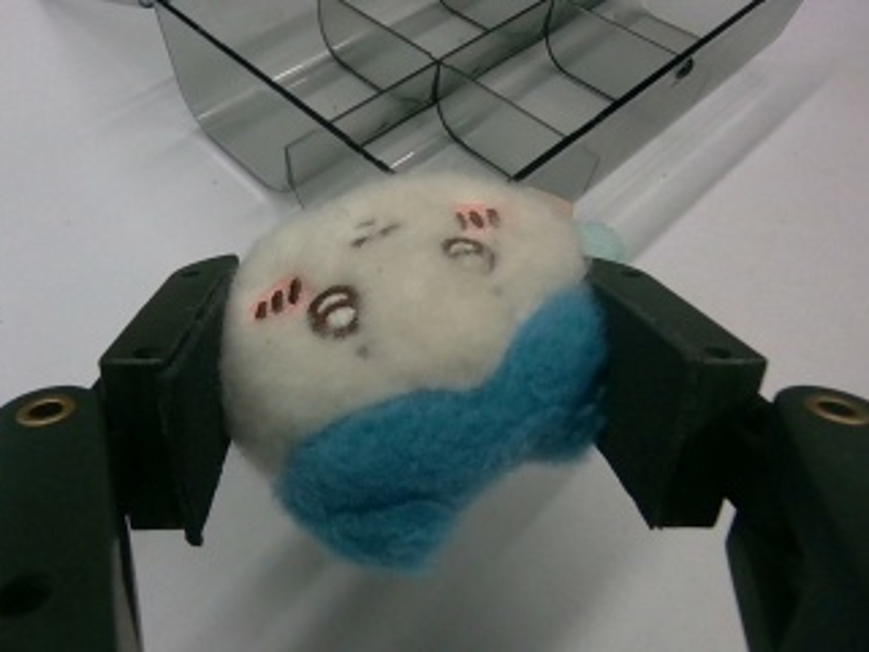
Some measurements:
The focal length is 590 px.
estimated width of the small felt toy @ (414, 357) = 5.6 centimetres
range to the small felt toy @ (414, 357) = 7.0 centimetres
